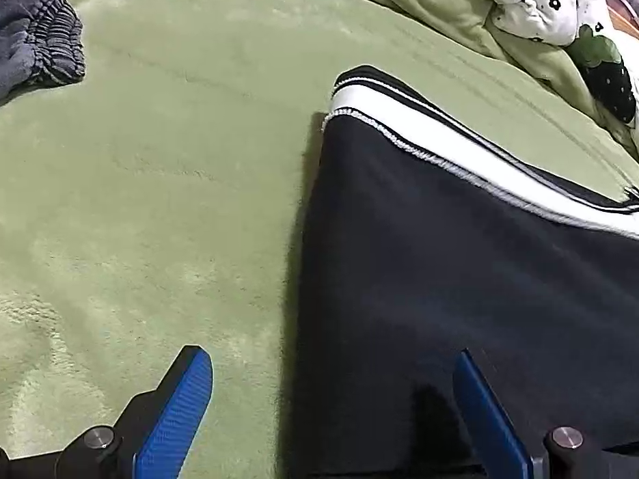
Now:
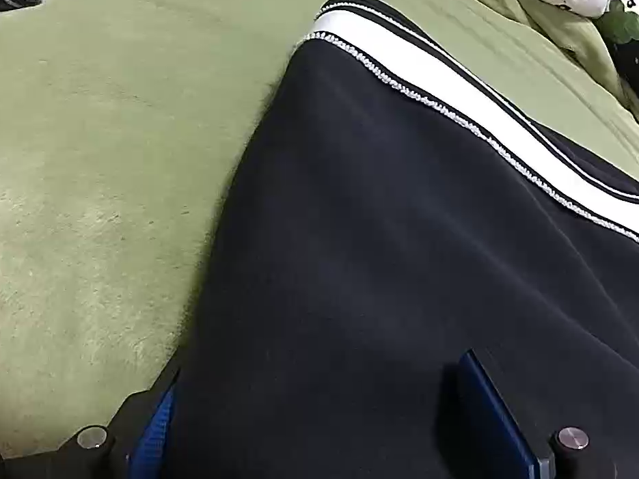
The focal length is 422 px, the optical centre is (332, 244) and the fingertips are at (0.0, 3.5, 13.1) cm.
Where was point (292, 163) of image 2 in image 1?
[350, 229]
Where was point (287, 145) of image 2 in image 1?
[342, 214]
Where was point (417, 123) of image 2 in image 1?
[430, 179]
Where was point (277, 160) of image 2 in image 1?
[338, 227]
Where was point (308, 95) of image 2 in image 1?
[349, 168]
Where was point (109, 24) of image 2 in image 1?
[154, 101]
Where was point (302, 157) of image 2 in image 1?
[357, 224]
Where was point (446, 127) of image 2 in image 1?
[452, 180]
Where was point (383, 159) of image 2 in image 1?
[409, 215]
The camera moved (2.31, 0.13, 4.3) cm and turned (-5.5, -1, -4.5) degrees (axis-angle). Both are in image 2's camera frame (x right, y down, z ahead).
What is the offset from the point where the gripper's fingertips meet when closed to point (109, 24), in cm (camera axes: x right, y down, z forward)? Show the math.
Same point in image 1: (154, 101)
Lens distortion: too large to triangulate
Depth: about 18.4 cm
Right of the camera: about -12.2 cm
Down from the camera: about -12.0 cm
Offset = (right, down, depth) - fingertips = (-12.2, -12.0, 18.4) - (0.0, 3.5, 13.1) = (-12.2, -15.5, 5.3) cm
Between the fingers? no
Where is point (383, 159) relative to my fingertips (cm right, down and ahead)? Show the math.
Same point in image 1: (409, 215)
Lens distortion: small
Without the rotation = (409, 215) rotated by (5.5, 1, 4.5) degrees = (421, 180)
Shift in x = 421 - 383 = 38 px
Pixels from centre = 421 - 332 = 89 px
Depth = (focal length * move right - pixels from centre * move ahead) / shift = (422 * 2.31 - 89 * 4.3) / 38 = (974.82 - 382.7) / 38 = 592.12 / 38 = 15.6 cm
Right of the camera = (x - centre x) * depth / focal length = (383 - 332) * 15.6 / 422 = 1.9 cm
Down from the camera = (y - centre y) * depth / focal length = (159 - 244) * 15.6 / 422 = -3.1 cm
Offset = (right, down, depth) - fingertips = (1.9, -3.1, 15.6) - (0.0, 3.5, 13.1) = (1.9, -6.6, 2.5) cm
Between the fingers? no
